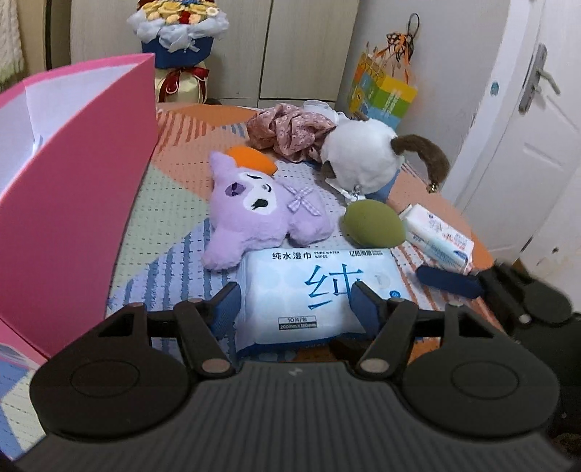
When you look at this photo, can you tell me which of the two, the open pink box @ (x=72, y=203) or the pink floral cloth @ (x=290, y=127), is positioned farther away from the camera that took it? pink floral cloth
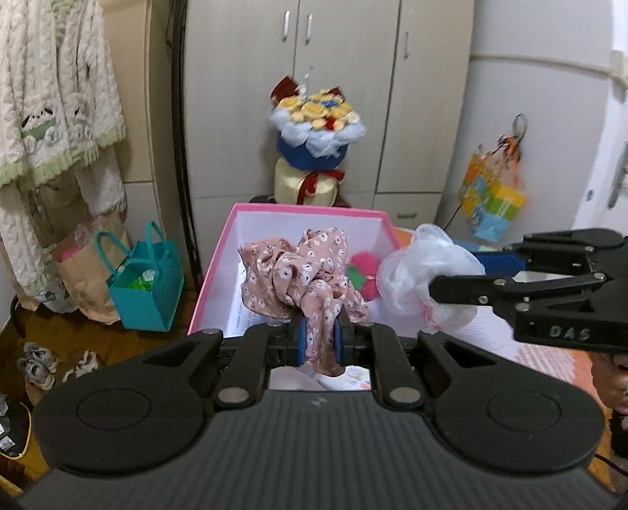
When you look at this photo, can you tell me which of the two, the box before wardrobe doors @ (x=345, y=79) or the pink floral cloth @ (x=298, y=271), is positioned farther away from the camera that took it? box before wardrobe doors
